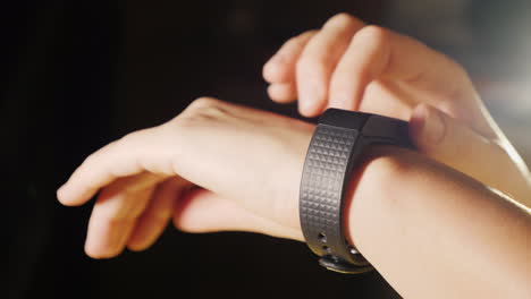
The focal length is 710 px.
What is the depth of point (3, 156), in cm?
35.8
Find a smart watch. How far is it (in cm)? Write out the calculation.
Pixel: (335, 179)
Edges: (319, 263), (356, 112)
Size in the image = √((356 - 319)² + (263 - 112)²) = 155 px
True size ≈ 5.7 cm
Depth = focal length × true size / size in the image = 710 × 5.7 / 155 = 26.1 cm
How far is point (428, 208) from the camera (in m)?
0.250
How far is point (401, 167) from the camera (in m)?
0.260
